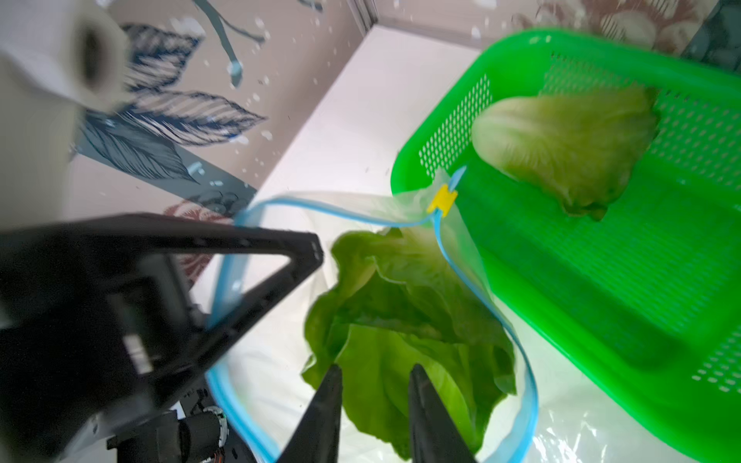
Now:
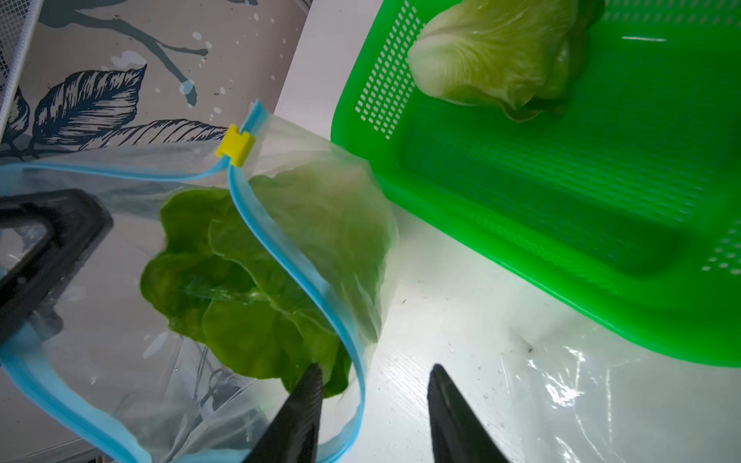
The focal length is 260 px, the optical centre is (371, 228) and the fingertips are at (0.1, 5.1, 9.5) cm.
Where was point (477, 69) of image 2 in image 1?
[544, 161]
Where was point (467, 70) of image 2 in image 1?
[535, 158]
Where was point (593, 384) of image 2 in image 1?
[591, 456]
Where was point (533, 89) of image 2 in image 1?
[592, 195]
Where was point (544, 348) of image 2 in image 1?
[549, 414]
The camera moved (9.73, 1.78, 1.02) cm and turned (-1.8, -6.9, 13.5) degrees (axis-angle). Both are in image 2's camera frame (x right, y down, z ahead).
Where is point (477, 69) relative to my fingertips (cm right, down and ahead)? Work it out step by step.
Match in image 1: (544, 161)
Lens distortion: small
Without the rotation = (544, 161) rotated by (1.8, 6.9, -13.5) degrees = (571, 99)
Disparity in x = 571 - 477 = 94 px
Pixels from centre = 571 - 371 = 200 px
Depth = (focal length × move right - pixels from centre × move ahead) / disparity = (260 × 9.73 - 200 × 1.02) / 94 = (2529.8 - 204) / 94 = 2325.8 / 94 = 24.7 cm
Right of the camera ≈ 10.1 cm
Down from the camera ≈ -14.1 cm
Offset = (right, down, depth) - fingertips = (10.1, -14.1, 24.7) - (0.1, 5.1, 9.5) = (10.0, -19.2, 15.2) cm
Between the fingers? no
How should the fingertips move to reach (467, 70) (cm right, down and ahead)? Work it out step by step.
Match in image 1: (535, 158)
Lens distortion: small
Without the rotation = (535, 158) rotated by (1.8, 6.9, -13.5) degrees = (560, 99)
Disparity in x = 560 - 467 = 93 px
Pixels from centre = 560 - 371 = 189 px
Depth = (focal length × move right - pixels from centre × move ahead) / disparity = (260 × 9.73 - 189 × 1.02) / 93 = (2529.8 - 192.78) / 93 = 2337.02 / 93 = 25.1 cm
Right of the camera ≈ 9.3 cm
Down from the camera ≈ -14.2 cm
Offset = (right, down, depth) - fingertips = (9.3, -14.2, 25.1) - (0.1, 5.1, 9.5) = (9.2, -19.3, 15.6) cm
Between the fingers? no
